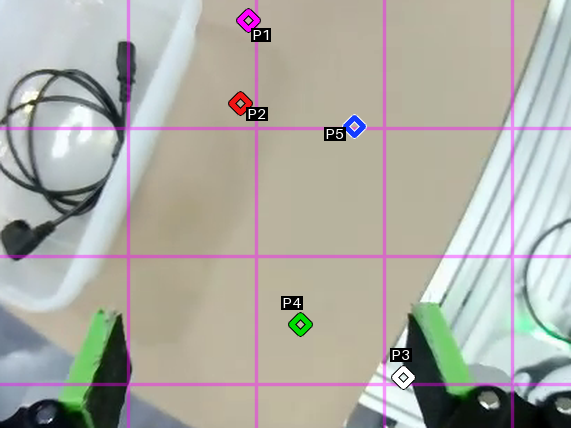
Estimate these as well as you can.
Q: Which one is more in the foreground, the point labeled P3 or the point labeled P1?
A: The point labeled P1.
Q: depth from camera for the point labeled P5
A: Approx. 511 millimeters.
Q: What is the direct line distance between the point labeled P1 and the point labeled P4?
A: Approx. 327 millimeters.
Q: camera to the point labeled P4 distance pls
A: Approx. 502 millimeters.
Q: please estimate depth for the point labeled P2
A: Approx. 512 millimeters.
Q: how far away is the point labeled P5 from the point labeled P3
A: Approx. 353 millimeters.
